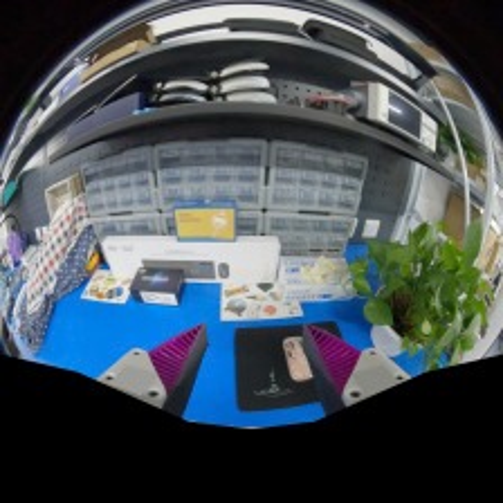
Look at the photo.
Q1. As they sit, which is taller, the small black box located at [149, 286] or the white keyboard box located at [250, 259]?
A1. white keyboard box

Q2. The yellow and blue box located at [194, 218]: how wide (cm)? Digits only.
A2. 9.4

